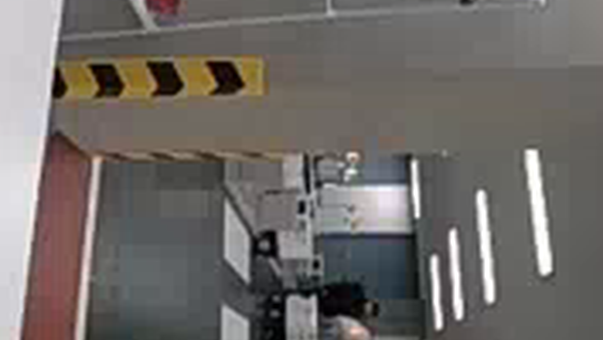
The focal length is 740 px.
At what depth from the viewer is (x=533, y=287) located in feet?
22.548

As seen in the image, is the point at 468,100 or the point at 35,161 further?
the point at 468,100

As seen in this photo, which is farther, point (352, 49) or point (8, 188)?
point (352, 49)

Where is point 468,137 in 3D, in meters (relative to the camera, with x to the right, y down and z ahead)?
(0.587, -0.124, 2.745)

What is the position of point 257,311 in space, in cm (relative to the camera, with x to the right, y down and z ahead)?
(-56.0, 166.1, 907.8)

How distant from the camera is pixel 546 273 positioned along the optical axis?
640.2 cm

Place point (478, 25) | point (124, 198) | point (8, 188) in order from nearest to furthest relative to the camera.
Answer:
point (8, 188), point (478, 25), point (124, 198)

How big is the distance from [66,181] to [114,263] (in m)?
0.786

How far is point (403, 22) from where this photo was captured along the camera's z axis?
2.239m

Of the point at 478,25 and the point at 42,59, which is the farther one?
the point at 478,25

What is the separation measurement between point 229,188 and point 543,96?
493.3 centimetres

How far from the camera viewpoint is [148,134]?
2.692 meters

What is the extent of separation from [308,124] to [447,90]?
1.683ft

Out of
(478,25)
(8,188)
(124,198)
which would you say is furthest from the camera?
(124,198)

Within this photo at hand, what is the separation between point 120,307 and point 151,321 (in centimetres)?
57.1

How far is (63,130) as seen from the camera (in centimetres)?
264.2

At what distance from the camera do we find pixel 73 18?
2.273 m

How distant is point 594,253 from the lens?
17.286 ft

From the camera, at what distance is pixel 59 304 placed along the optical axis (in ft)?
9.326

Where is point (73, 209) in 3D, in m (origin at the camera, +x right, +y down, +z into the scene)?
(-0.930, 0.160, 2.958)

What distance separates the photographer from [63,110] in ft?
8.013

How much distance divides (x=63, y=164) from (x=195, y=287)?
2768mm

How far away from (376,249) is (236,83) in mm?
11545
